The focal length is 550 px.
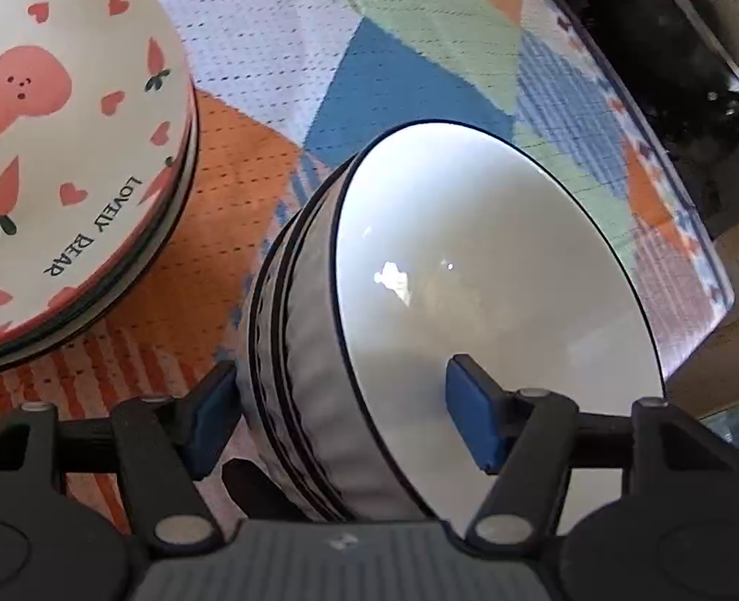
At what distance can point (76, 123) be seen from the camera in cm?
18.0

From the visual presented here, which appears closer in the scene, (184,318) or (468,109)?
(184,318)

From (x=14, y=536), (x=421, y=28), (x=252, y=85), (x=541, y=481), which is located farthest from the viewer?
(x=421, y=28)

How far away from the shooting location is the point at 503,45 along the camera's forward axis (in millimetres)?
378

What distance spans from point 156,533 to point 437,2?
39.9 cm

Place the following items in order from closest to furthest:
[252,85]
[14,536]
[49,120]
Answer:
[14,536] < [49,120] < [252,85]

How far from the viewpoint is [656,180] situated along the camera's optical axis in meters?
0.417

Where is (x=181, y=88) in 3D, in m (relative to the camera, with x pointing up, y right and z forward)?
(0.084, -0.075, 0.197)

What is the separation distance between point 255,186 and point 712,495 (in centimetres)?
21.8

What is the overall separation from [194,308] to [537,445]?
0.159 m

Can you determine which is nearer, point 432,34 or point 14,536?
point 14,536

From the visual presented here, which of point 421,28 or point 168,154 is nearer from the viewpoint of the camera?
point 168,154

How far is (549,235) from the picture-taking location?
0.579 ft

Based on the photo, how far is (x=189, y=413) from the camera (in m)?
0.099

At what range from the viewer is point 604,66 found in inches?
17.70

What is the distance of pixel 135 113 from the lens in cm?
18.8

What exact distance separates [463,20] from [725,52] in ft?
0.949

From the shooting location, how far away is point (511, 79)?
365 millimetres

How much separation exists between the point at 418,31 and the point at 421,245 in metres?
0.230

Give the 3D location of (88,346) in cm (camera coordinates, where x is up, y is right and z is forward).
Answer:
(-1.8, -10.4, 18.4)

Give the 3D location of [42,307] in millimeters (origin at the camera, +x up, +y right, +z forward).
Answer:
(-4, -101, 147)

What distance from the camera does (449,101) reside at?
32.2 cm

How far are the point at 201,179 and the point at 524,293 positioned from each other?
14.5 centimetres
